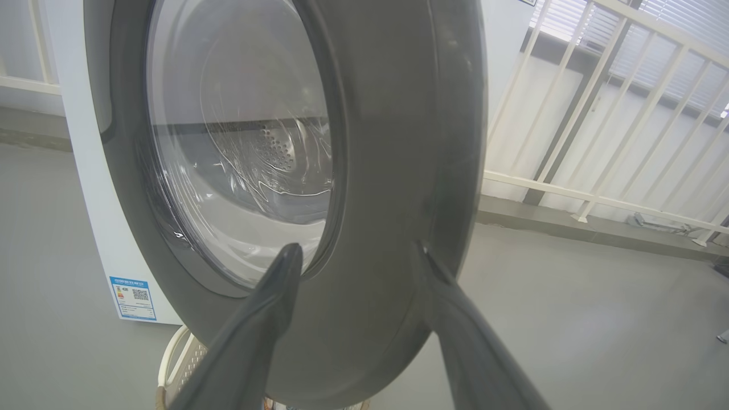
**Check: point (488,209) nearer than 640 mm to camera?**
No.

**Could you work out the distance between point (556,93) and the white railing seen at (598,114) in millimeters?**
Around 270 mm.

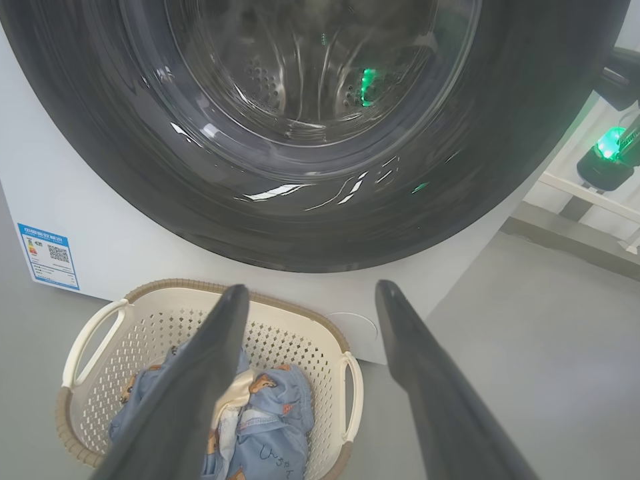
**Check: the round black door seen at (308,134) nearer than 900 mm to camera?**
Yes.

**Could you work out the distance between the blue label seen at (49,255) and the round black door seen at (308,134) in millimeters?**
Around 403 mm.

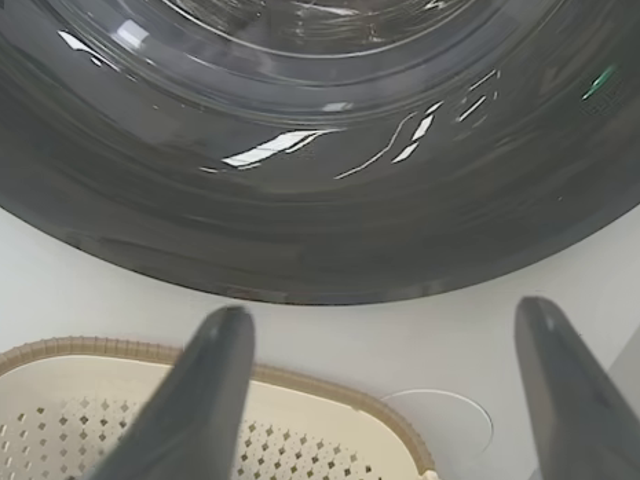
**Check: point (108,292) nearer than 200 mm to camera?**
No.

**Could you work out the distance between point (116,392) and point (113,66) in millimeters?**
Around 225 mm.

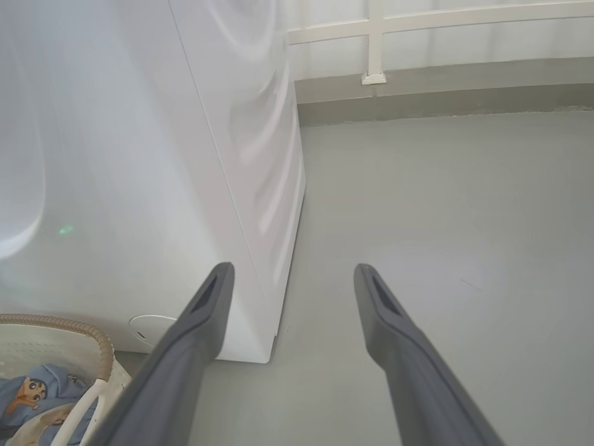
**Check: the washer seen at (105,155) nearer than 500 mm to camera?**
Yes.

**Could you work out the distance between the washer seen at (105,155) and point (362,124) in millimeters?**
Around 887 mm.

